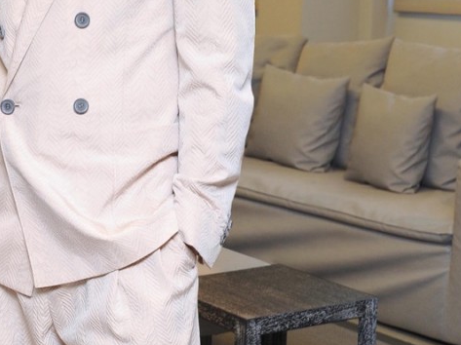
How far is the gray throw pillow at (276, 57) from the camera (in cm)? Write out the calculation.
Edges: (257, 38), (256, 94)
Physical span ≈ 22.6 cm
Apparent span = sqrt((257 - 256)^2 + (94 - 38)^2) = 56 px
Focal length ≈ 1400 px
Depth = focal length * physical span / apparent span = 1400 * 22.6 / 56 = 565.0 cm
